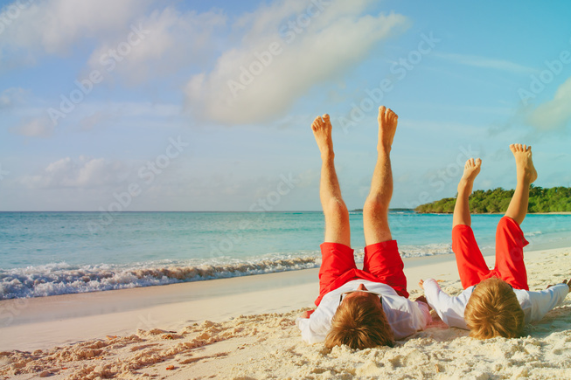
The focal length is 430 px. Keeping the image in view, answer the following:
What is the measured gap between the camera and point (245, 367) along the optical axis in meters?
2.85

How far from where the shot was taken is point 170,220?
4128 cm

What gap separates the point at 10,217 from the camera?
1671 inches

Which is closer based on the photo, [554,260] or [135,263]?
[554,260]

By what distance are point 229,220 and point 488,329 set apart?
40.6 m

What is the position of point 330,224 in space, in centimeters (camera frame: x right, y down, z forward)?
(40, 31, 374)

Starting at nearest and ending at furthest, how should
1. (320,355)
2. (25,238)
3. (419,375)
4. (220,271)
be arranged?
(419,375), (320,355), (220,271), (25,238)

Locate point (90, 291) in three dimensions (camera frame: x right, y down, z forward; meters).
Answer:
(-3.41, 1.82, 7.91)

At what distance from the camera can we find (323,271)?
3.61m

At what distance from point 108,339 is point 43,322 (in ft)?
5.20

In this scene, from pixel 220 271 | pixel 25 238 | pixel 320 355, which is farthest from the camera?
pixel 25 238

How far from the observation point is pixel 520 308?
304cm

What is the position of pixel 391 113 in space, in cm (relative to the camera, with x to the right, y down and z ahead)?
(100, -71, 403)

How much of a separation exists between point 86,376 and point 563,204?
6437 centimetres

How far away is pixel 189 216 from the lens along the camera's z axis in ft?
197

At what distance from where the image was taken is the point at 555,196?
55657 millimetres

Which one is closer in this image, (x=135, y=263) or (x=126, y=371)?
(x=126, y=371)

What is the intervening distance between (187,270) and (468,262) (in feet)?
23.0

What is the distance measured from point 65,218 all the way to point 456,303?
147 feet

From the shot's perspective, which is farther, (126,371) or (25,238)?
(25,238)

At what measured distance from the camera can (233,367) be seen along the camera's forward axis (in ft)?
9.52

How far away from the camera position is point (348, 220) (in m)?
3.63

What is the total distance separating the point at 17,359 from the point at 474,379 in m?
3.47
